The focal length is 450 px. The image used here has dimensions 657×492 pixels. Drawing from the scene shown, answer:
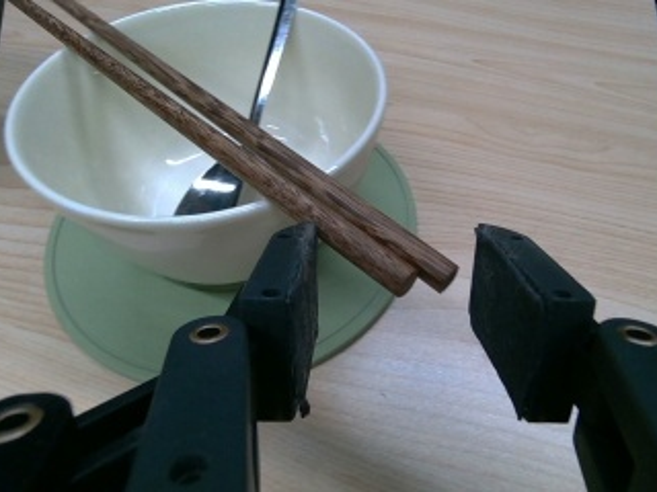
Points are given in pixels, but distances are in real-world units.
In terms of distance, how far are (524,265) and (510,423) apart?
3.62 inches

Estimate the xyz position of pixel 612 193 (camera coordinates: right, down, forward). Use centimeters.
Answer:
(13.9, -2.6, 20.8)

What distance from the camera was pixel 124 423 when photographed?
0.067m

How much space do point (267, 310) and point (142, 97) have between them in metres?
0.101

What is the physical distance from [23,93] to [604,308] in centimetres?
22.3

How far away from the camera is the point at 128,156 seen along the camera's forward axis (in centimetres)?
19.0

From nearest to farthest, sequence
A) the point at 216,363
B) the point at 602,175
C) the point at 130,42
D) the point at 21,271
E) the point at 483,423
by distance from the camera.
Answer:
the point at 216,363, the point at 483,423, the point at 130,42, the point at 21,271, the point at 602,175

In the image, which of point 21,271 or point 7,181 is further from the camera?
point 7,181

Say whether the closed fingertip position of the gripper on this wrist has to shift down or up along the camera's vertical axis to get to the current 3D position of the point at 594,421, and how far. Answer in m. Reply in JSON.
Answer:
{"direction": "down", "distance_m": 0.021}

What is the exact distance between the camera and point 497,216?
20.2 cm

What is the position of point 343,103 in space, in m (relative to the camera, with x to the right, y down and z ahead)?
(0.007, -0.058, 0.183)

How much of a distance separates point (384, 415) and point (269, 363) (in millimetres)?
90

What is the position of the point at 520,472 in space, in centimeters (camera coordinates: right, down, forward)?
(6.2, 7.3, 13.8)

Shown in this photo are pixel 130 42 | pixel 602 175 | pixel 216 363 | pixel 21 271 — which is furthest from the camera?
pixel 602 175

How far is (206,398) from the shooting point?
0.188ft

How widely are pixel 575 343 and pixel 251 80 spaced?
176mm

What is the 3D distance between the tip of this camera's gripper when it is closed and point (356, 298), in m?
0.065

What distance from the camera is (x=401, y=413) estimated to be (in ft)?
0.497

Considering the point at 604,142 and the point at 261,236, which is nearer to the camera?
the point at 261,236

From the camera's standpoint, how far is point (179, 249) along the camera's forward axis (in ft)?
0.412

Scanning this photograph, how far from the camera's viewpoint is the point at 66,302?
7.11 inches

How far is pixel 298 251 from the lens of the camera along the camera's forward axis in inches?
3.47

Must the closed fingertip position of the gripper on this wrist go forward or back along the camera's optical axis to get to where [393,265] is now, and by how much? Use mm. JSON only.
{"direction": "back", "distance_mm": 20}

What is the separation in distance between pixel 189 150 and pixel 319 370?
116 millimetres

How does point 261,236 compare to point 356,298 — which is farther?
point 356,298

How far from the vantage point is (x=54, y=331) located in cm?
17.7

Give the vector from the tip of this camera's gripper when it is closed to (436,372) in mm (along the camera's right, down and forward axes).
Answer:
(23, 39, 48)
